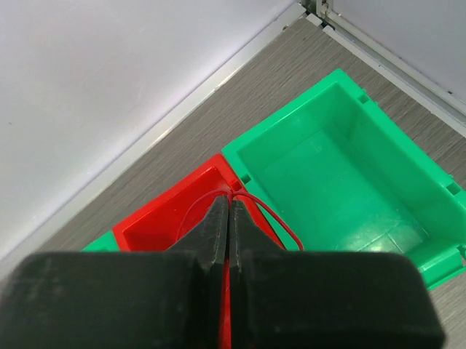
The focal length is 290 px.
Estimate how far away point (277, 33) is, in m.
0.368
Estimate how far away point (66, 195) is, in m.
0.378
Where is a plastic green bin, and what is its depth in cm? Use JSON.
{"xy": [329, 161], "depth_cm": 29.1}
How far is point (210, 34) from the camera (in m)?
0.332
